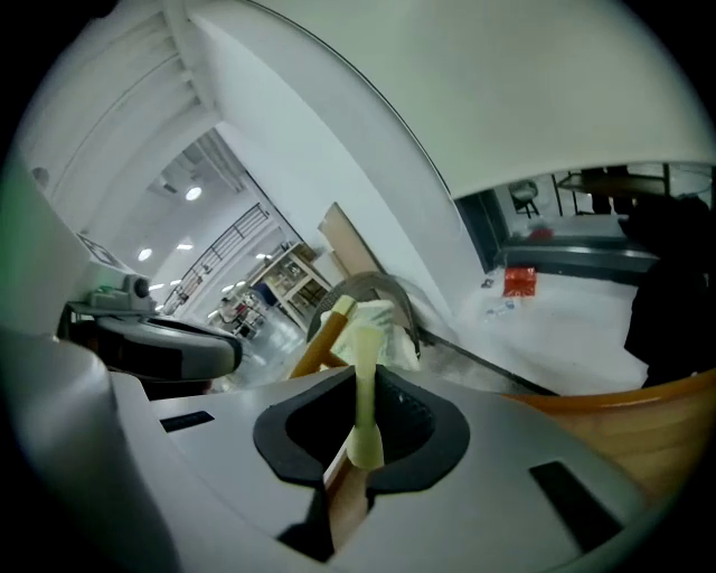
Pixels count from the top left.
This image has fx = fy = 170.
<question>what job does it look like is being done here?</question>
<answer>it's hard to tell from this one frame, but the gripper seems to be moving around near a pale work surface.</answer>
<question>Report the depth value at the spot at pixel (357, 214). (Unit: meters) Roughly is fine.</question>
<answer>0.62</answer>
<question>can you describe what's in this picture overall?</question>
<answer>it's a tilted fisheye view from a gripper inside a big white indoor space with ceiling lights and a railing in the background. there's a pale surface with a small red packet on the right, a curved wooden edge near the lower right, and shelving further back. part of a dark figure or dark clothing shows at the right edge.</answer>
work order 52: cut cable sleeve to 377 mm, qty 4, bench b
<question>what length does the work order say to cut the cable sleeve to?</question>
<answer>it says to cut the cable sleeve to 377 mm.</answer>
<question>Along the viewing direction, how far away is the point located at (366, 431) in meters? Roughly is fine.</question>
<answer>0.09</answer>
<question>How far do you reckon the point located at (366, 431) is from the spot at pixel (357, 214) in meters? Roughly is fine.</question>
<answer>0.65</answer>
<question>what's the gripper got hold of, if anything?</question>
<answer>nothing that i can clearly make out</answer>
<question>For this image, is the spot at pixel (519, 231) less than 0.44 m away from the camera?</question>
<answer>No</answer>
